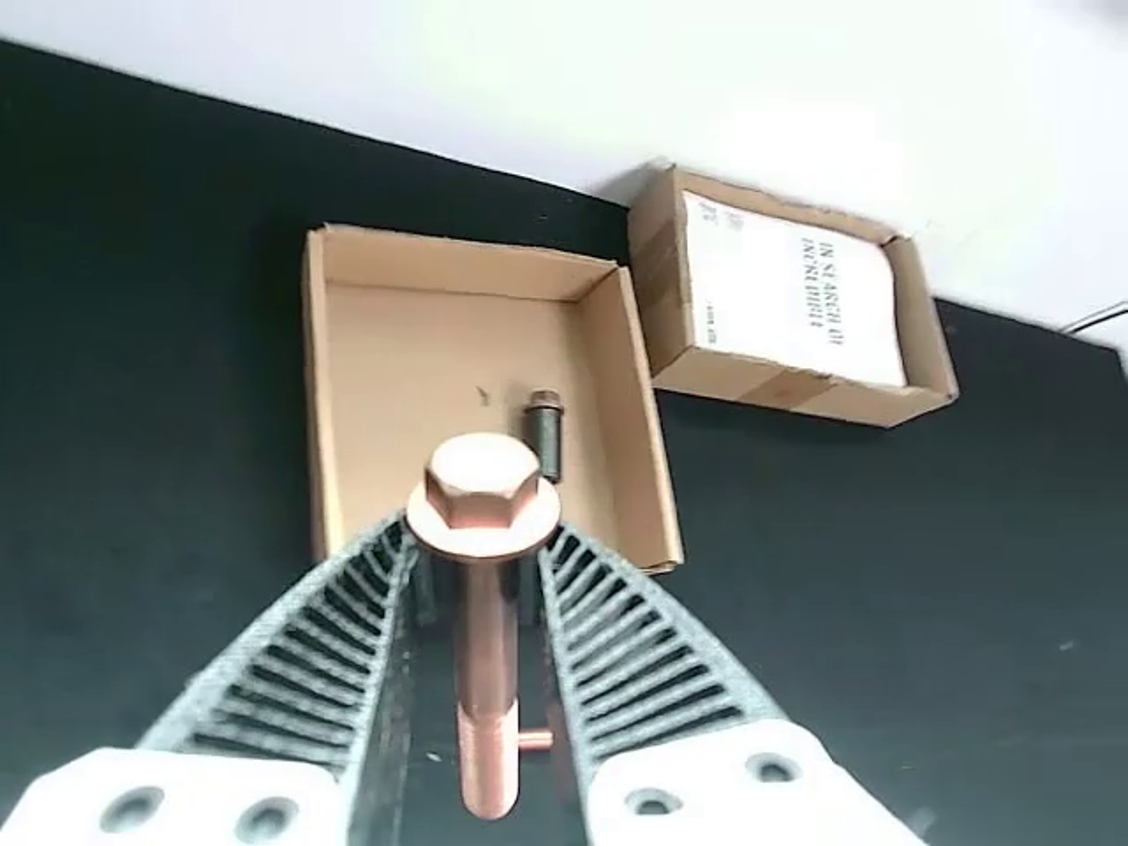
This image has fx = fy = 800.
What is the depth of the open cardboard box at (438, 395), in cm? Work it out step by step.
Actual size: about 19.3 cm
Edges: (306, 391), (655, 402)
Size in pixels = sqrt((655 - 306)^2 + (402 - 391)^2) = 349 px
Distance from the camera = focal length * actual size / size in pixels = 800 * 19.3 / 349 = 44.2 cm
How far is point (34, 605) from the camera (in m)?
0.34
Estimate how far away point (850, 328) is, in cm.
55.7
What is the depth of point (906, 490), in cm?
58.0
